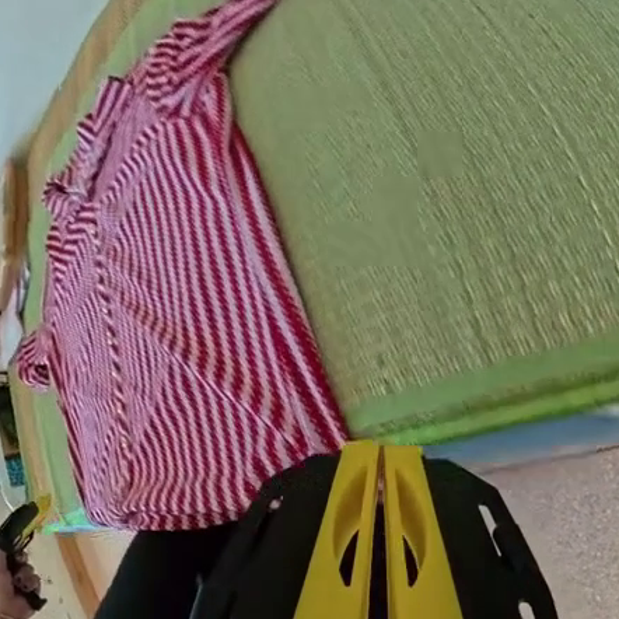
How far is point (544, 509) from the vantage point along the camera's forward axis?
436 millimetres

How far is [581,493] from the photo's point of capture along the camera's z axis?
0.405 meters

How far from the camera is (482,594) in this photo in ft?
0.177

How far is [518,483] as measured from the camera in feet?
1.530

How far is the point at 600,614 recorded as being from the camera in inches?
13.51
